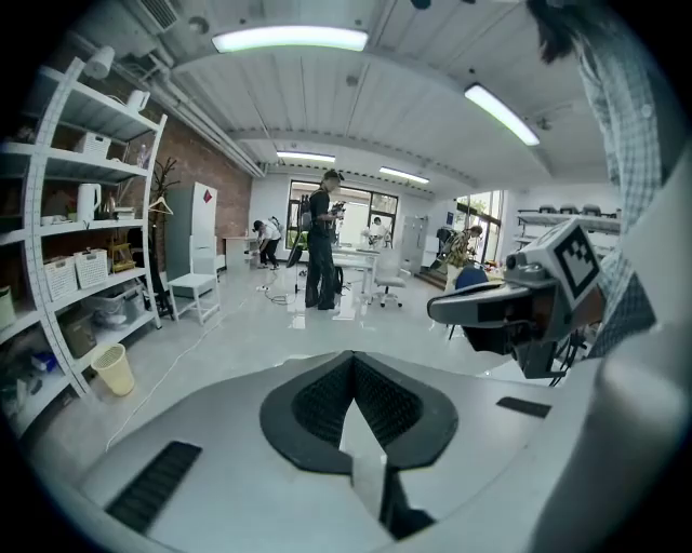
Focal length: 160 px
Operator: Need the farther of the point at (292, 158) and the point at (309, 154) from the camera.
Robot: point at (292, 158)
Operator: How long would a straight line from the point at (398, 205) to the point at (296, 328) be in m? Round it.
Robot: 4.7
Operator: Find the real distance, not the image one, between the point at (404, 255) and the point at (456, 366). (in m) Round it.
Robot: 4.2
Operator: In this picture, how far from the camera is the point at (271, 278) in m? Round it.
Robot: 3.2
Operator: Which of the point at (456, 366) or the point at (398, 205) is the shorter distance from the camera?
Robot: point at (456, 366)
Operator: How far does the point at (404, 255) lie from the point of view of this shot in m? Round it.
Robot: 5.1
